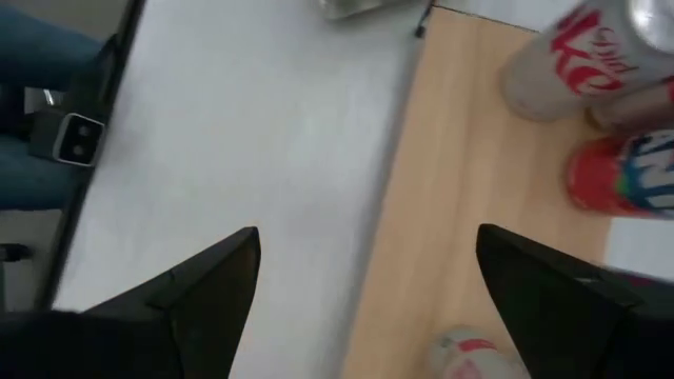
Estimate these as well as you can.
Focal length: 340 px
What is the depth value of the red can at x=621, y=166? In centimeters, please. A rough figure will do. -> 23 cm.
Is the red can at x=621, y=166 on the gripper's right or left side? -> Right.
